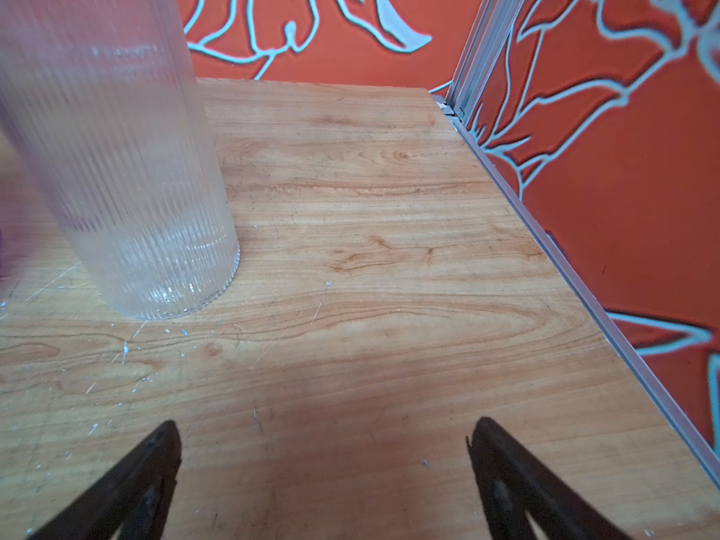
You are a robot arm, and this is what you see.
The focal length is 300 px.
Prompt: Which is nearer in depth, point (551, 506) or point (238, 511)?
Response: point (551, 506)

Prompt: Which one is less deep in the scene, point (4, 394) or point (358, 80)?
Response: point (4, 394)

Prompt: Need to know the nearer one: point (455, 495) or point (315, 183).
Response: point (455, 495)

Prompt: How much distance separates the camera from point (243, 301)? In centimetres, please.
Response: 18.8

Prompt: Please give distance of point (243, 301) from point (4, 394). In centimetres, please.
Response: 12.1

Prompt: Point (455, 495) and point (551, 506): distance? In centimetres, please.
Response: 10.1

